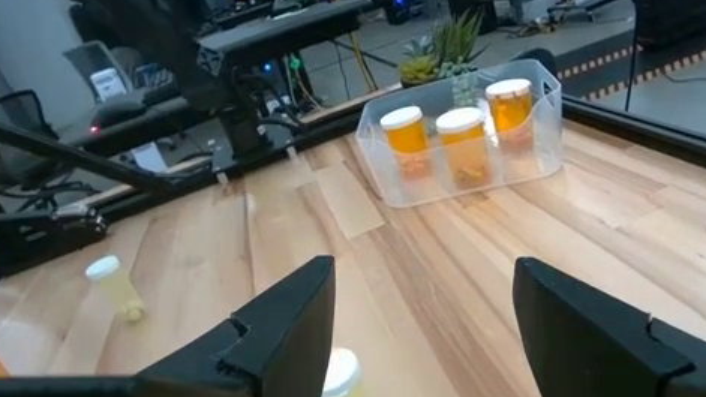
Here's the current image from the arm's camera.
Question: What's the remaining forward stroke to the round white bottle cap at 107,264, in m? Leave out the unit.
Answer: 0.277

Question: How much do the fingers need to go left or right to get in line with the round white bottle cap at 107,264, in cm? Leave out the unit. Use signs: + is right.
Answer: -25.5

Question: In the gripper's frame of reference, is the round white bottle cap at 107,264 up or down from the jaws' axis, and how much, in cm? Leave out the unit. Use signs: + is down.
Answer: 15.4

